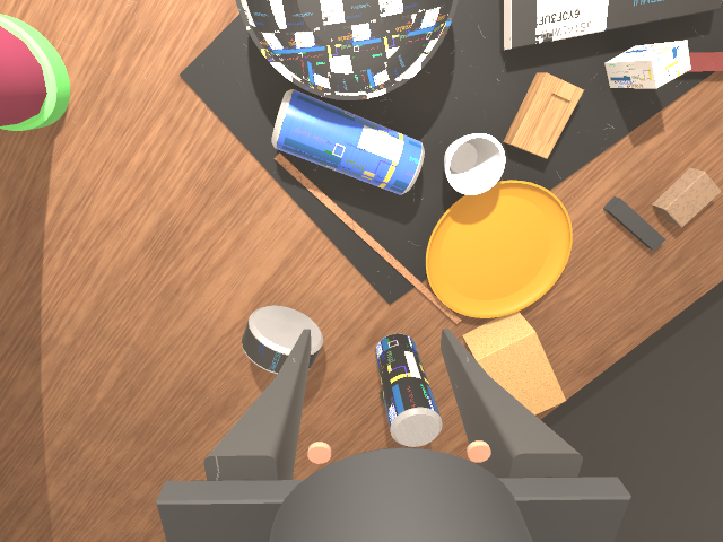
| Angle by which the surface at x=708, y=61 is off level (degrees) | 0° |
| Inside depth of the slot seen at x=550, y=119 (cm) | 0.3 centimeters |
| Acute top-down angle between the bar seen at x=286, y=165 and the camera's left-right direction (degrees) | 45° |
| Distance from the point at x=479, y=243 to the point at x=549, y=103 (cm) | 15.5 centimeters |
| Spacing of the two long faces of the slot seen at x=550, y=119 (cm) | 2.2 centimeters |
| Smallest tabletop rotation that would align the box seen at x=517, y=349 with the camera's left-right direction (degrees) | 60° |
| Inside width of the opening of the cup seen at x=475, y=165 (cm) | 4.9 centimeters |
